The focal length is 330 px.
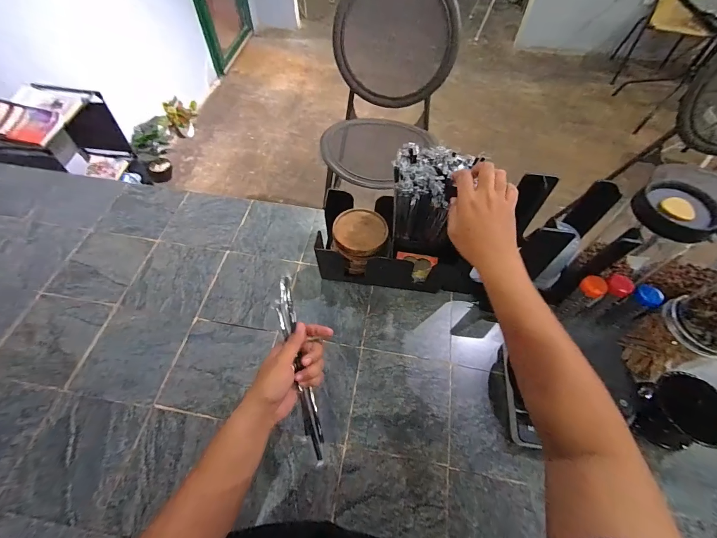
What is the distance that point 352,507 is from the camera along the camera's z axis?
437 millimetres

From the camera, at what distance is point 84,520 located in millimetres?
422

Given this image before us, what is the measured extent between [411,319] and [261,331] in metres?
0.269

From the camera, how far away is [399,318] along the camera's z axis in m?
0.588

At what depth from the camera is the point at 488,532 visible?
429 millimetres

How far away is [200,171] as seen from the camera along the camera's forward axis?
229.8cm

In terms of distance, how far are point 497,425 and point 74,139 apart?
2.079 metres

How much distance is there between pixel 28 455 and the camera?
463mm

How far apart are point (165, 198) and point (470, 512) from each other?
0.820 metres

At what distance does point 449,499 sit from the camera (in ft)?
1.454

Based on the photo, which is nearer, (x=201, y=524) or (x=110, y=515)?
(x=201, y=524)

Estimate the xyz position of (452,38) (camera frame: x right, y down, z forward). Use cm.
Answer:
(31.3, -77.0, 109.2)

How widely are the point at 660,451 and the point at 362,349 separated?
1.535 feet

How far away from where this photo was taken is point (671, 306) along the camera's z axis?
480mm

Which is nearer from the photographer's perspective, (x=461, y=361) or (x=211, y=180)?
(x=461, y=361)

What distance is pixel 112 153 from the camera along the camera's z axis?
70.26 inches

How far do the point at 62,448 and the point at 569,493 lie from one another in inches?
25.12

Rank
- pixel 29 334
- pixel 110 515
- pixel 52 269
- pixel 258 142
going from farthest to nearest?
pixel 258 142 > pixel 52 269 > pixel 29 334 > pixel 110 515

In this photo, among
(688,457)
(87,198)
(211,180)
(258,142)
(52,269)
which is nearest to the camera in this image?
(688,457)

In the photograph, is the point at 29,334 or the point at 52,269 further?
the point at 52,269

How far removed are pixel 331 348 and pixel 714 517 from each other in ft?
1.905

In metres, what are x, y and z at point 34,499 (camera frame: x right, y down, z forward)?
(-0.436, 0.310, 0.439)

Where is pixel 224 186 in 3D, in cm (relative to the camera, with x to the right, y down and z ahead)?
(-86.4, -53.0, 211.1)
